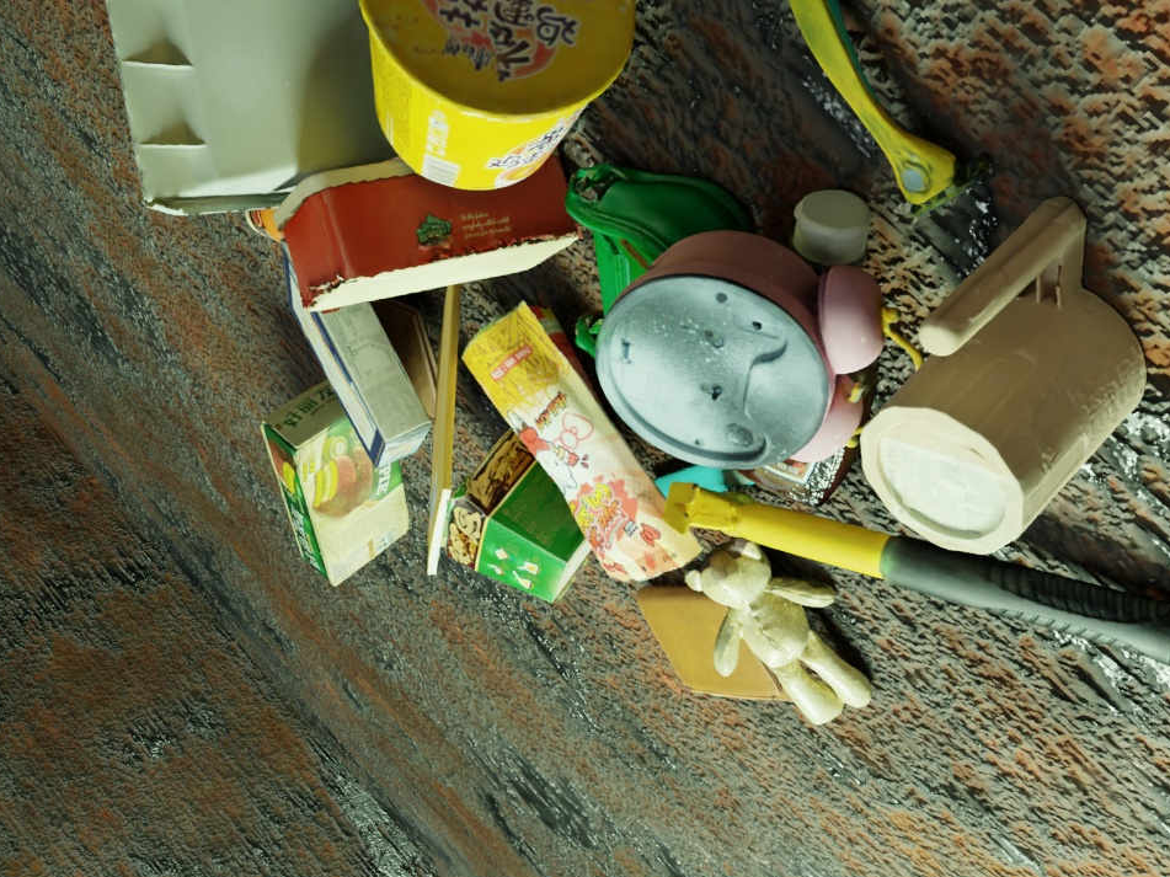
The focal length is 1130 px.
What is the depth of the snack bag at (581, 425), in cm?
79.8
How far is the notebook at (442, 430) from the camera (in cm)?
86.6
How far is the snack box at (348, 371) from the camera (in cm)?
95.5
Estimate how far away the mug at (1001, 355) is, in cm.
49.0
